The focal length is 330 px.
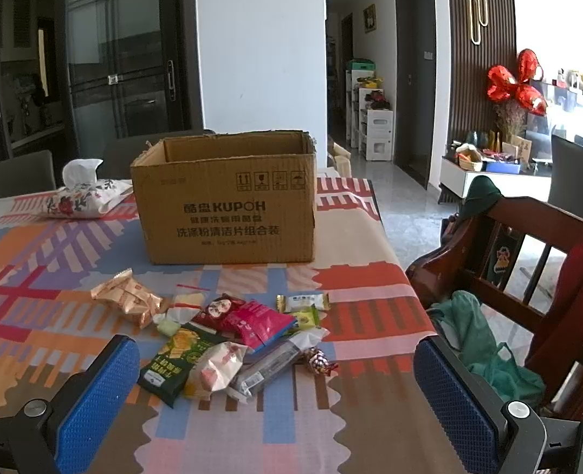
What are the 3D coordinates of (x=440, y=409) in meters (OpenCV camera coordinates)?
(0.045, 0.051, 0.083)

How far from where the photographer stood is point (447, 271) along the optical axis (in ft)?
1.834

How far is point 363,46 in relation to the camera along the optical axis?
4.037 m

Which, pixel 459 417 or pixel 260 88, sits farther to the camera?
pixel 260 88

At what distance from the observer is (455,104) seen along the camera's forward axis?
2.206 metres

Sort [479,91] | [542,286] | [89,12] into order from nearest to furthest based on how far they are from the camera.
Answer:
[89,12] → [542,286] → [479,91]

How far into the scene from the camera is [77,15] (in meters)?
1.221

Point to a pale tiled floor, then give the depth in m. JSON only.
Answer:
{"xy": [408, 212], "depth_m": 2.395}

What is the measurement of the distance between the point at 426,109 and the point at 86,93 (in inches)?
108.87

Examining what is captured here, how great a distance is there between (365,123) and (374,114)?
0.191 m

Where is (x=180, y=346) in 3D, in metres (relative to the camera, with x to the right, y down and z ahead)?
(-0.103, 0.103, 0.288)

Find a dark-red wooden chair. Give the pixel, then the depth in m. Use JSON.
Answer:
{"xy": [552, 225], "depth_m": 0.437}

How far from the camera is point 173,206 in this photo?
39.7cm

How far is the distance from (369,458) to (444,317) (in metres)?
0.362

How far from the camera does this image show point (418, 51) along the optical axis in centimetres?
275.7

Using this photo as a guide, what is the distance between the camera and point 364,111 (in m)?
3.638

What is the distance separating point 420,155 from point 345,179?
8.703 feet

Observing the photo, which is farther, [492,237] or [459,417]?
[492,237]

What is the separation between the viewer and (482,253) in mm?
558
